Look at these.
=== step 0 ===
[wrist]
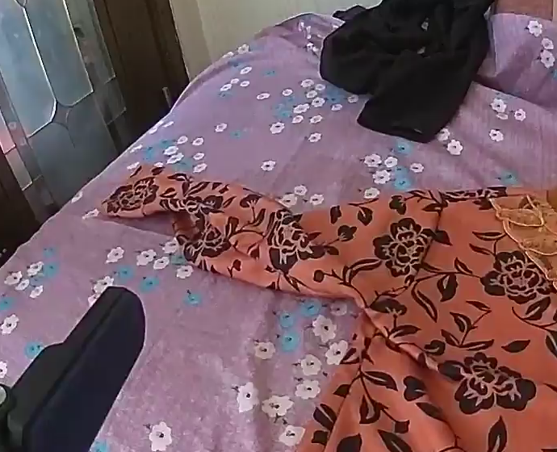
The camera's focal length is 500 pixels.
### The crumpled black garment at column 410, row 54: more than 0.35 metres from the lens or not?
yes

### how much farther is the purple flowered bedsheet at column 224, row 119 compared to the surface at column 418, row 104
roughly 0.117 metres

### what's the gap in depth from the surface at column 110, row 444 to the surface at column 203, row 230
roughly 0.175 metres

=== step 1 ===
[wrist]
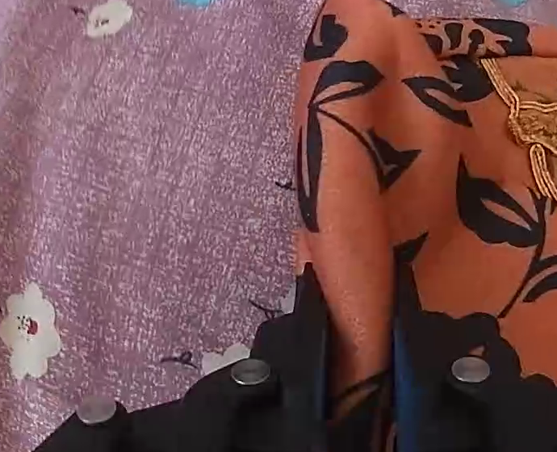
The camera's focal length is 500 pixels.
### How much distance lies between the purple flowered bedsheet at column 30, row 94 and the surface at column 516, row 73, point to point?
roughly 0.177 metres

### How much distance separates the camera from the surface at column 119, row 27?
roughly 0.174 metres

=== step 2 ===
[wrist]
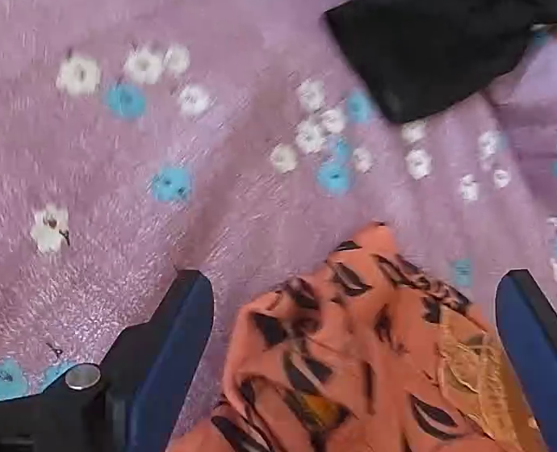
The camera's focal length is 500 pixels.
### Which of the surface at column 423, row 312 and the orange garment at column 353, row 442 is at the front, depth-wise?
the orange garment at column 353, row 442

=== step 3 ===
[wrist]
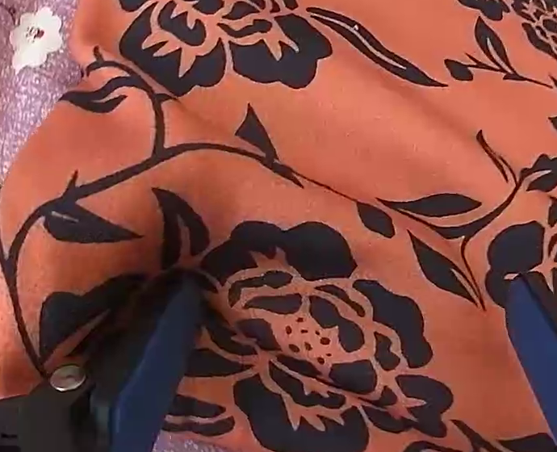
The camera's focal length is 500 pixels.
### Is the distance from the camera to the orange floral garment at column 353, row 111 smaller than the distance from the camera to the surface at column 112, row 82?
no

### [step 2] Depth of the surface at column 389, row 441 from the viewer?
roughly 0.224 metres

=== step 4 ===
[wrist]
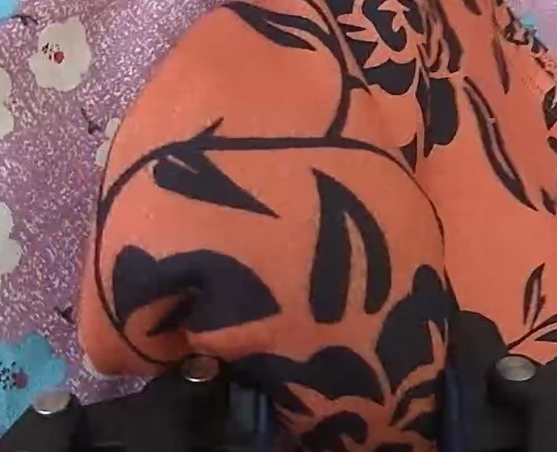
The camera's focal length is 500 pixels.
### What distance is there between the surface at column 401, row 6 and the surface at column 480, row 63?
roughly 0.056 metres

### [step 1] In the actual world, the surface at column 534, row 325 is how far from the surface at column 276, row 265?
roughly 0.078 metres

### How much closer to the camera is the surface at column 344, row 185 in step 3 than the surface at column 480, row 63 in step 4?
0.028 metres

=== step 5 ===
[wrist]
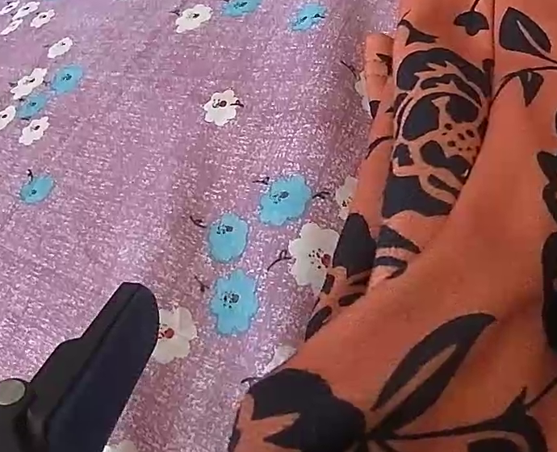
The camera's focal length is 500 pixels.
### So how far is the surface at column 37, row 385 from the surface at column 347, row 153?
roughly 0.142 metres

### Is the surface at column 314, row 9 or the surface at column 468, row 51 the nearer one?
the surface at column 468, row 51

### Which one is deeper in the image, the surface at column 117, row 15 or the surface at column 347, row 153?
the surface at column 117, row 15

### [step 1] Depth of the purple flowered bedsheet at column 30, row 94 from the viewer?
roughly 0.161 metres

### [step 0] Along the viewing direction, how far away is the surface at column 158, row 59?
roughly 1.248 metres

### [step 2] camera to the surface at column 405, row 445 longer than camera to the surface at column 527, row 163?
no

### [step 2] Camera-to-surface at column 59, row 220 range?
roughly 0.206 metres

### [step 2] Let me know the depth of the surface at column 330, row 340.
roughly 0.226 metres

